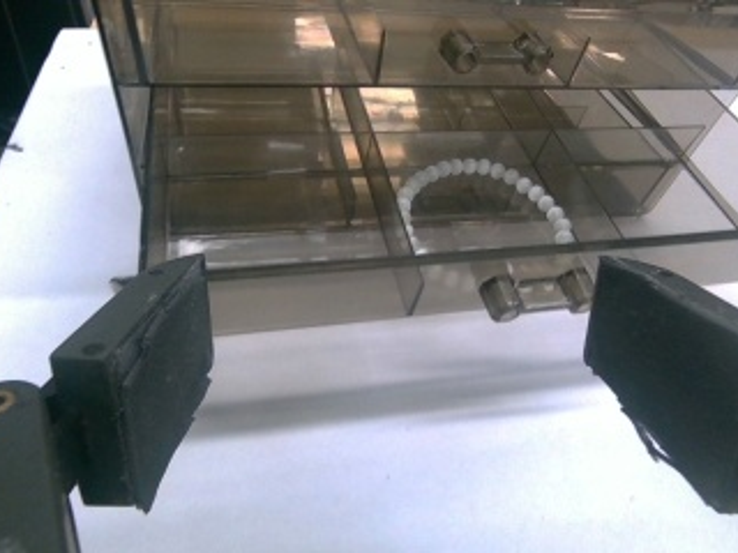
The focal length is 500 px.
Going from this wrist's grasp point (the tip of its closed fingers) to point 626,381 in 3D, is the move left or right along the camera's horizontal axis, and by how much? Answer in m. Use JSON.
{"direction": "right", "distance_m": 0.041}

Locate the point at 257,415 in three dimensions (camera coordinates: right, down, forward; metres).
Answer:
(-0.037, 0.046, 0.164)

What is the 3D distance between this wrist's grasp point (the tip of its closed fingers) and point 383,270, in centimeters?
2.6

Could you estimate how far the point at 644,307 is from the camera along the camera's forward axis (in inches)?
3.45

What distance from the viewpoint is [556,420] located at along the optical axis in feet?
0.585

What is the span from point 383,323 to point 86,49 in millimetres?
254

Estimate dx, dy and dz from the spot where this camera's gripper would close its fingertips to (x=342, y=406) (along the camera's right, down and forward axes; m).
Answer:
(-0.014, 0.042, 0.059)

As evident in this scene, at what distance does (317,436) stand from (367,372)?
3.0cm

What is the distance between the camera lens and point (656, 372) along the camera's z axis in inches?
3.36

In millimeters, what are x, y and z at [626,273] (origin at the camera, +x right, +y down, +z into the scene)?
(46, -1, 91)

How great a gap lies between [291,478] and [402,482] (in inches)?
1.36

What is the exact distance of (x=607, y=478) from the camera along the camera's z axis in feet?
0.549

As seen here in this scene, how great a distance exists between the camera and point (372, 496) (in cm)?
15.3

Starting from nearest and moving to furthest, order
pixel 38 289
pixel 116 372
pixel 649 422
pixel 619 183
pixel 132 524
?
pixel 116 372 < pixel 649 422 < pixel 132 524 < pixel 38 289 < pixel 619 183

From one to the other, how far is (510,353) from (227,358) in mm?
106

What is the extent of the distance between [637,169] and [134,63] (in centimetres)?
20.7

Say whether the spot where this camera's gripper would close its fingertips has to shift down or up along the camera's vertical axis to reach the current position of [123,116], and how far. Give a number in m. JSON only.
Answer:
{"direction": "up", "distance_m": 0.053}

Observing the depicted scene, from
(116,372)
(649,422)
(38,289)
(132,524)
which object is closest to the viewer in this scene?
(116,372)

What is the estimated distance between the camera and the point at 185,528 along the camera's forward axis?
0.140 metres

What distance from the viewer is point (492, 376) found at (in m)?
0.186

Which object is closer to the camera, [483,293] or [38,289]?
[483,293]

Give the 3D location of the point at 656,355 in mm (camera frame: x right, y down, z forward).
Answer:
(48, 13, 85)

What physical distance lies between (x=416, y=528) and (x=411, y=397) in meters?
0.043

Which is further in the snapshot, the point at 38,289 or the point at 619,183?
the point at 619,183

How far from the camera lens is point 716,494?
74 millimetres

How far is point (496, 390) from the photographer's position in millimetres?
183

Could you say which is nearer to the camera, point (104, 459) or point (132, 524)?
point (104, 459)
